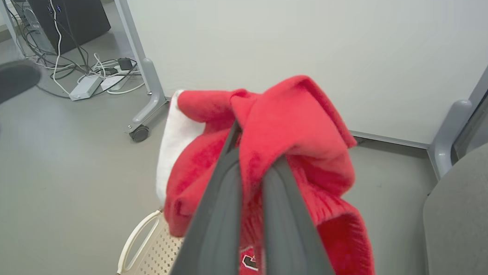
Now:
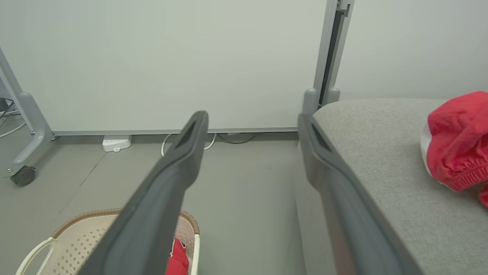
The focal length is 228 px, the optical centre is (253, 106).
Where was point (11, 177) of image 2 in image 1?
[130, 134]
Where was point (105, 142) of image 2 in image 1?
hidden
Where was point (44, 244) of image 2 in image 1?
[152, 216]
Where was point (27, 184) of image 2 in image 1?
[141, 141]
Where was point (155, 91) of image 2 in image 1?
[265, 74]
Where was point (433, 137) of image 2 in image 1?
out of view
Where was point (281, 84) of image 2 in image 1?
[422, 89]
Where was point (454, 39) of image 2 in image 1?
out of view
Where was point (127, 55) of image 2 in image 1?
[244, 33]
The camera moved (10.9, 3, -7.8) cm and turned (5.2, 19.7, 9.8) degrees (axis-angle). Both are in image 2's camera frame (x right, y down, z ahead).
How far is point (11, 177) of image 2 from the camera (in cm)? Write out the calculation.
In image 1: (130, 134)
Lens distortion: too large to triangulate
Estimated depth ≈ 65.6 cm
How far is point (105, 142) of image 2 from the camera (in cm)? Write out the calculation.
In image 1: hidden, so can't triangulate
Estimated depth ≈ 82.8 cm
